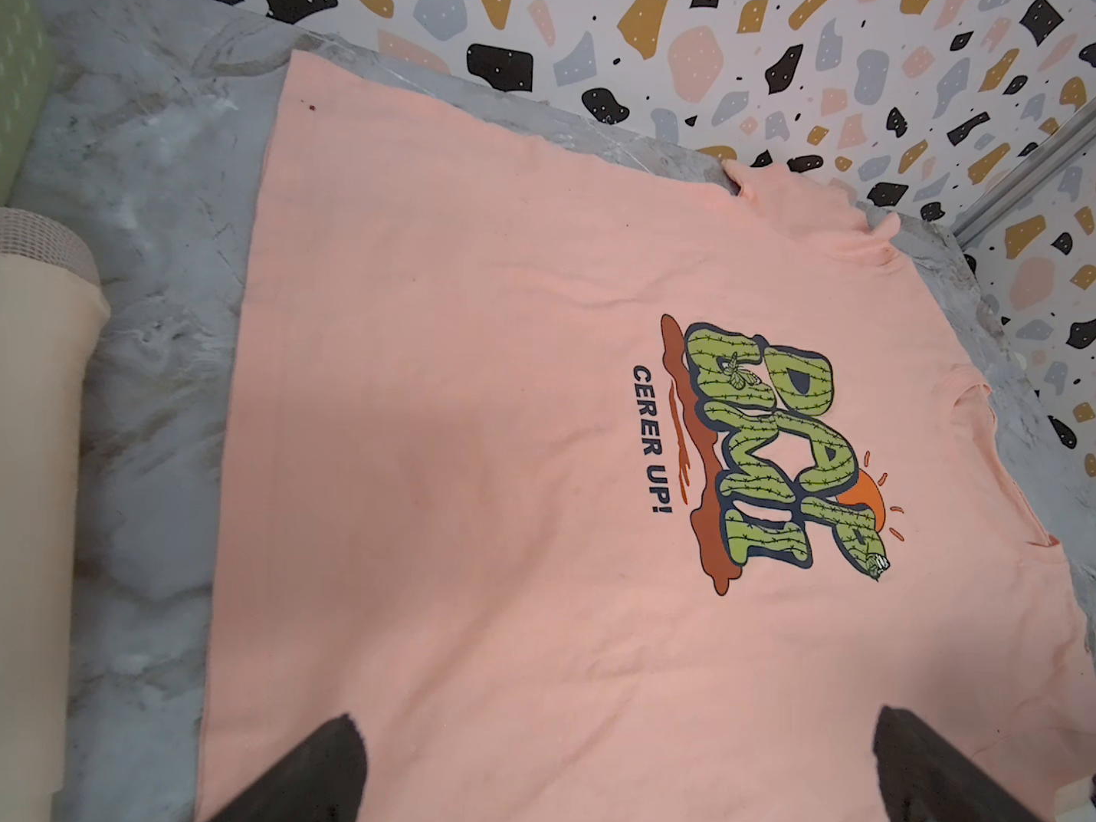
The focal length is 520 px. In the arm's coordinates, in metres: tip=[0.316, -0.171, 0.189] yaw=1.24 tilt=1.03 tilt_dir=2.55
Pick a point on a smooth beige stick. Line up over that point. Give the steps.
Smooth beige stick: at (20, 313)
Where the gripper would land: (456, 760)
Gap right in the picture ≈ -0.190 m
Gap up in the picture ≈ 0.141 m
Picture right, in the arm's axes = (cos(yaw), sin(yaw)) = (cos(1.24), sin(1.24)) = (0.325, 0.946)
Picture up, in the arm's axes = (-sin(yaw), cos(yaw)) = (-0.946, 0.325)
Move = gap right · picture right + gap up · picture up = -0.190 · (0.325, 0.946) + 0.141 · (-0.946, 0.325) = (-0.195, -0.134) m
Target = tip + move = (0.316, -0.171) + (-0.195, -0.134) = (0.121, -0.305) m
Distance to move = √((-0.195)² + (-0.134)²) = 0.237 m
Lined up before the move (within 0.02 m)? 0.237 ≥ 0.02, so no
